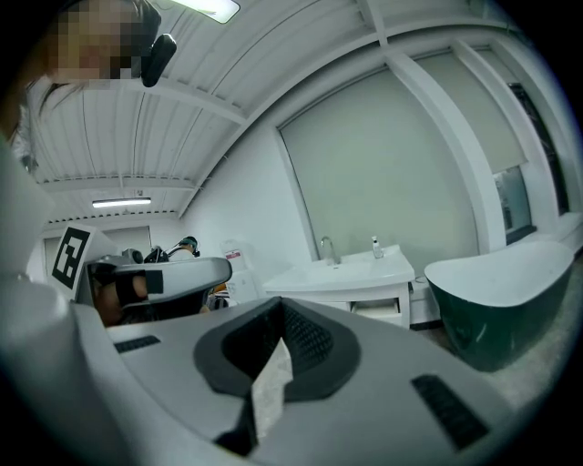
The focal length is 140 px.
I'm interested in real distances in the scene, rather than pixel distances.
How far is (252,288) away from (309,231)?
43.12 inches

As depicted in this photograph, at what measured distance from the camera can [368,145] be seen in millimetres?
992

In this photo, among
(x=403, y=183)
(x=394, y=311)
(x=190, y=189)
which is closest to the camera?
(x=394, y=311)

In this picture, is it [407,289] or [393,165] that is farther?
[393,165]

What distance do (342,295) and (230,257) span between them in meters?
1.45

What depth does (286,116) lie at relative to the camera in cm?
133.5

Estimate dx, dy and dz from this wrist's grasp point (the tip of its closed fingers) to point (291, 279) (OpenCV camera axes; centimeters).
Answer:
(2.3, 29.7, 87.1)

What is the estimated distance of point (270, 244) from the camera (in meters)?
1.56

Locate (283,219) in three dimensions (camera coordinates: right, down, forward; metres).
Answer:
(-0.053, -0.130, 1.413)

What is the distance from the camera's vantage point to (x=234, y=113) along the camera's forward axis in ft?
3.99

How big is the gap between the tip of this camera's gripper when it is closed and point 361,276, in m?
0.69

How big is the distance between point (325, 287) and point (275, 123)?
5.932ft

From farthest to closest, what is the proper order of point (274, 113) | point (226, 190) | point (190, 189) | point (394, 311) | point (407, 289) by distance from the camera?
point (190, 189), point (226, 190), point (274, 113), point (394, 311), point (407, 289)

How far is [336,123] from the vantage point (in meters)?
1.11

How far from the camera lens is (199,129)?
4.441 feet

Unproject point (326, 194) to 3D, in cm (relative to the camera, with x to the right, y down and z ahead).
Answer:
(36.6, -37.0, 128.1)

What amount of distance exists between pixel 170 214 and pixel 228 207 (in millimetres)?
2841

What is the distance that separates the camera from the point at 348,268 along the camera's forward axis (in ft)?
2.88

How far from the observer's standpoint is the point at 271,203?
1.49 m

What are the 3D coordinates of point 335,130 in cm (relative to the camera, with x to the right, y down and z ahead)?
(46.1, -100.2, 113.2)

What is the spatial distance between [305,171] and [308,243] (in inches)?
29.74

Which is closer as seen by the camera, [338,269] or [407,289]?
[407,289]

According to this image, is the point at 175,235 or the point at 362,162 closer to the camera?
the point at 362,162

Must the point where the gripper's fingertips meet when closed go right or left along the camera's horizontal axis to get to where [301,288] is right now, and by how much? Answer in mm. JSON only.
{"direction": "right", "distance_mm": 82}

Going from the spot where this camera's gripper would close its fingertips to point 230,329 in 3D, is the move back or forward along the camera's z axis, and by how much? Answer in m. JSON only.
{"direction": "back", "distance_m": 0.048}

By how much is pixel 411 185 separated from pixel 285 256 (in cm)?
133.5

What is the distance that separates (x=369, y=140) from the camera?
0.98m
